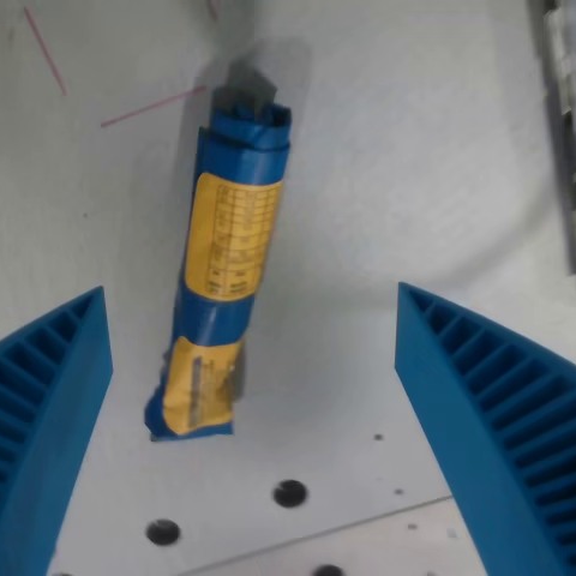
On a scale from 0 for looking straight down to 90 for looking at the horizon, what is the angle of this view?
26°
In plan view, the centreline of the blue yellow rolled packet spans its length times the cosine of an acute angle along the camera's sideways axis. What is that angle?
79°
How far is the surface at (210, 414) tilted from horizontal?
27°
